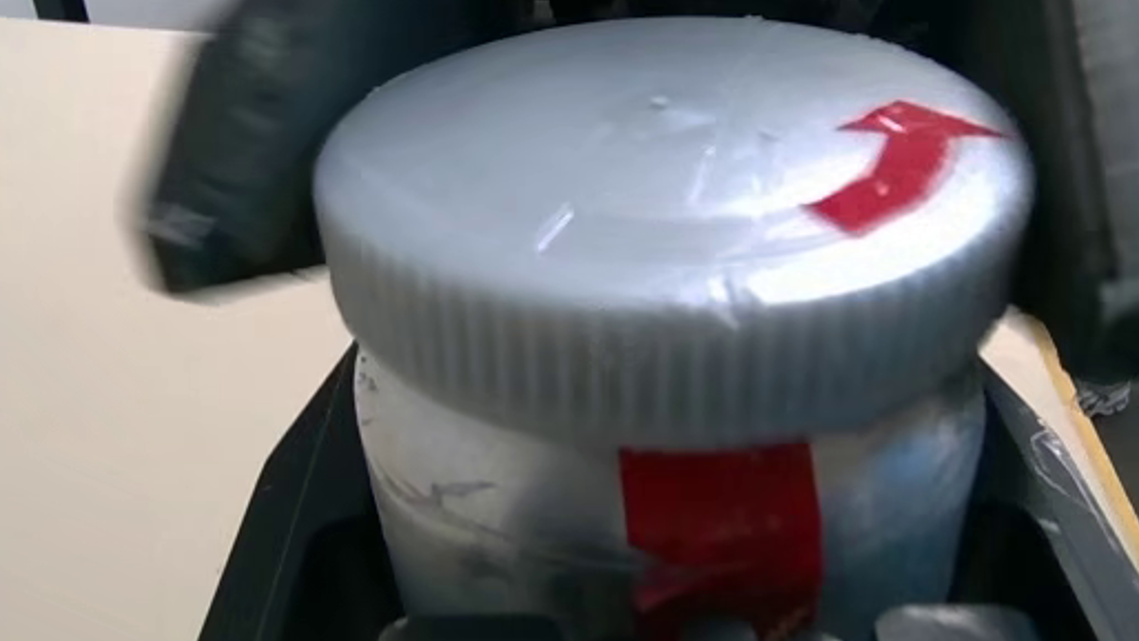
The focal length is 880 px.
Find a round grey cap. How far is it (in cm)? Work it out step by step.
Location: (641, 231)
Opposite edges: (322, 232), (1020, 232)
Apparent size = 1020 - 322 = 698 px
Physical size ~ 5.4 cm
Depth = focal length * physical size / apparent size = 880 * 5.4 / 698 = 6.8 cm
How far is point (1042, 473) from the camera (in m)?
0.079
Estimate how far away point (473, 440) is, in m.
0.067
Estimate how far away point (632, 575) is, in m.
0.066
